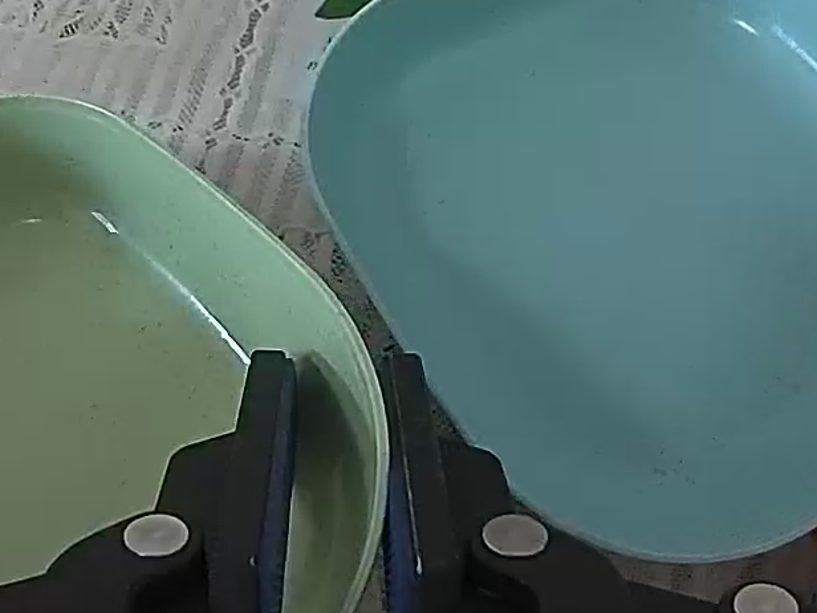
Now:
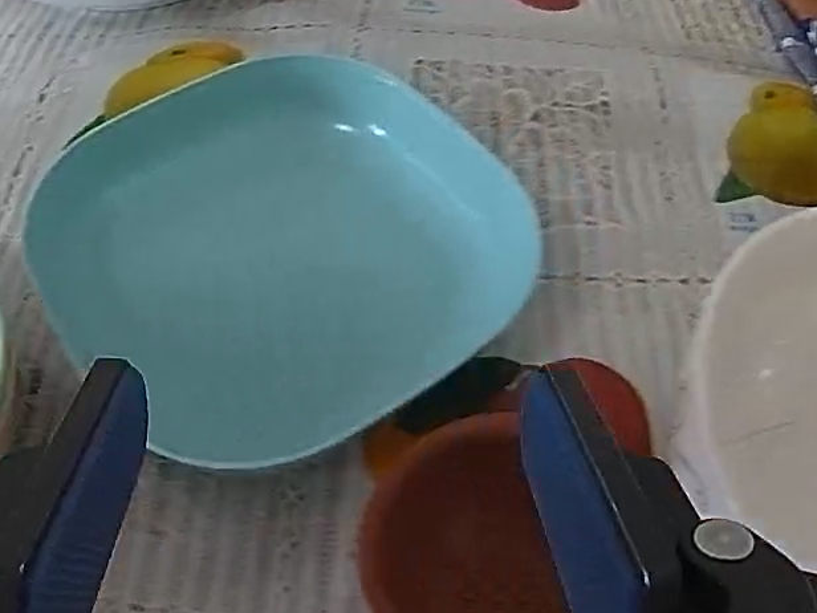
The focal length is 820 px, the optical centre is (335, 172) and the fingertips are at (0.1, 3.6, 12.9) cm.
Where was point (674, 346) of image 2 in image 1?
out of view
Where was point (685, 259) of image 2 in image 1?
out of view
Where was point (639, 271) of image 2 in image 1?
out of view
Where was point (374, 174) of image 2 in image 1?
[787, 93]
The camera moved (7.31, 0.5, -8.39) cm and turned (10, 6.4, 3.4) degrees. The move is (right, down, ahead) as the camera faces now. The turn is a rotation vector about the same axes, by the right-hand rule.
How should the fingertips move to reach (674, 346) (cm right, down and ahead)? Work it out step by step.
Match in image 1: out of view, so can't triangulate
Estimated depth ≈ 23.7 cm
Right of the camera ≈ 10.6 cm
Down from the camera ≈ 5.5 cm
Offset = (right, down, depth) - fingertips = (10.6, 5.5, 23.7) - (0.1, 3.6, 12.9) = (10.5, 1.9, 10.8) cm
If I closed now, would that point be between the fingertips? no
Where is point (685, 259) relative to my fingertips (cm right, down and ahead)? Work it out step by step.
Match in image 1: out of view, so can't triangulate
Estimated depth ≈ 26.0 cm
Right of the camera ≈ 11.9 cm
Down from the camera ≈ 3.0 cm
Offset = (right, down, depth) - fingertips = (11.9, 3.0, 26.0) - (0.1, 3.6, 12.9) = (11.8, -0.6, 13.1) cm
If I closed now, would that point be between the fingertips? no
